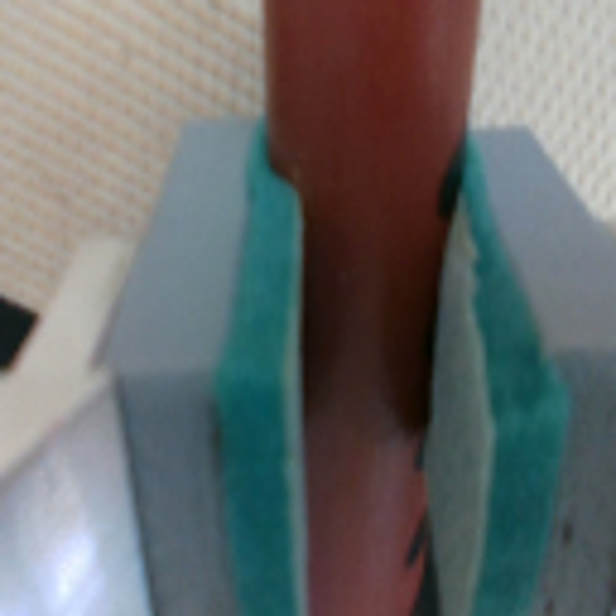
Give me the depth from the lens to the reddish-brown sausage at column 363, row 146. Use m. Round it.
It's 0.06 m away.

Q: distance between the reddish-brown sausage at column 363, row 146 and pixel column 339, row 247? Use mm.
I'd say 8 mm.

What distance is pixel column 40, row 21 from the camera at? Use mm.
Around 86 mm.

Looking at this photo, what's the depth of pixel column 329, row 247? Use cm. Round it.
Somewhere near 6 cm.

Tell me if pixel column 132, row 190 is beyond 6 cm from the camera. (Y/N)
Y

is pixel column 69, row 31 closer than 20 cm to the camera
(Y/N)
Y

